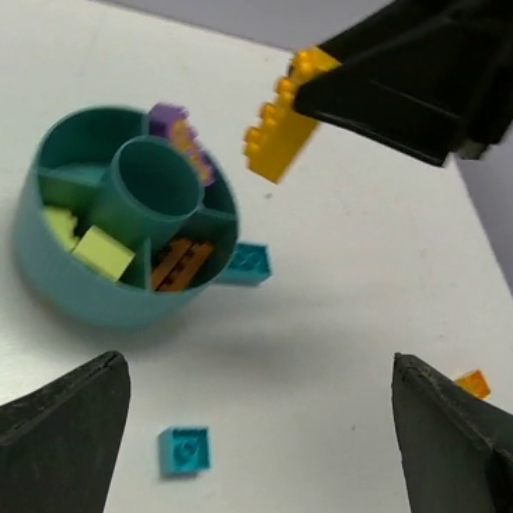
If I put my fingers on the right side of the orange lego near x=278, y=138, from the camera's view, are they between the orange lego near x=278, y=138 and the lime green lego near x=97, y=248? no
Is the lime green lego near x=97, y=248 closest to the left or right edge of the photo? left
